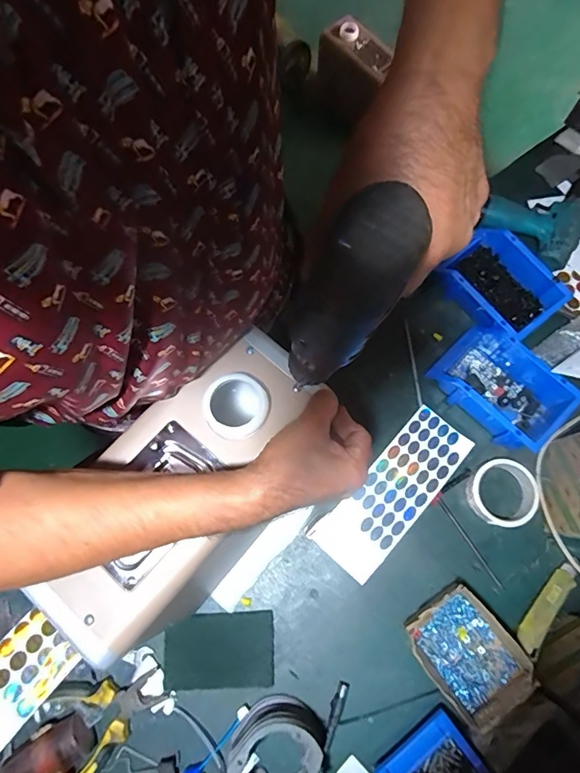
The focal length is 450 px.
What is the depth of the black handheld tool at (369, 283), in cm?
28.1
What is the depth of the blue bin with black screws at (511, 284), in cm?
71.3
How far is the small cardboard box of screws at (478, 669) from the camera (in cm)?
57.9
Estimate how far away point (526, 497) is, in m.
0.630
